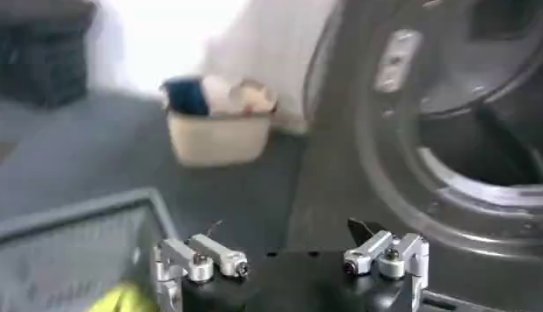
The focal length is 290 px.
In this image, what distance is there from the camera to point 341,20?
15.66 inches

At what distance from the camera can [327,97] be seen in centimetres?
47.0

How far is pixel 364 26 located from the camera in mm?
398

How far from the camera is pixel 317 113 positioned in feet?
1.610
